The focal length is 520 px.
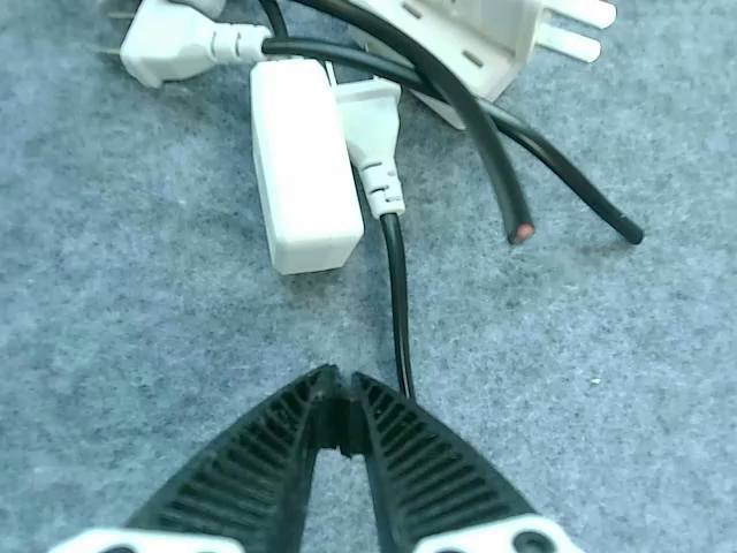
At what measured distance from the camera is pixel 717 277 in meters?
0.166

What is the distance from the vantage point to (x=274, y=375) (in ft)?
0.458

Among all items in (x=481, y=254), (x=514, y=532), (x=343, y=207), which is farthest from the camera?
(x=481, y=254)

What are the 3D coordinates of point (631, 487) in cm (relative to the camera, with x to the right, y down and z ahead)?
(7.1, 6.0, 14.9)

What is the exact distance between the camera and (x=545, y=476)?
14.7 cm

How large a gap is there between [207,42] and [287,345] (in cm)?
8.5

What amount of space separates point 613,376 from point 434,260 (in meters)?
0.064

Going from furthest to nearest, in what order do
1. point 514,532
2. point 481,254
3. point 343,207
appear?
1. point 481,254
2. point 343,207
3. point 514,532

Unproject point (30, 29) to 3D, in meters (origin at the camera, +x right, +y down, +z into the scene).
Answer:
(-0.099, -0.070, 0.145)

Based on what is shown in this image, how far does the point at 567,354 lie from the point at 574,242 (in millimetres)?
35

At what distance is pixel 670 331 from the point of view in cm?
16.1

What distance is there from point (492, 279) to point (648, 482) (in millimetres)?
73

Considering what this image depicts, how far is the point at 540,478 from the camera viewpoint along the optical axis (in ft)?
0.482

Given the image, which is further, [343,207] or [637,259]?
[637,259]

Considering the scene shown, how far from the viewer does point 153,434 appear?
0.440 feet

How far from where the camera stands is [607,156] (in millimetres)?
166

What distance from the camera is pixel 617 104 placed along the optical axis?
169mm

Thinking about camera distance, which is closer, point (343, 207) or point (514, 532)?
point (514, 532)

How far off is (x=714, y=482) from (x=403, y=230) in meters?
0.119

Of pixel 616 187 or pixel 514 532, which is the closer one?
pixel 514 532

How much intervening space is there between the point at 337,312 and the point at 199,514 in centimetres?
7.0

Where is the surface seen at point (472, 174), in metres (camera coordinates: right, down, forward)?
(0.027, -0.031, 0.159)

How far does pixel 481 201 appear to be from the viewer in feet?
0.519
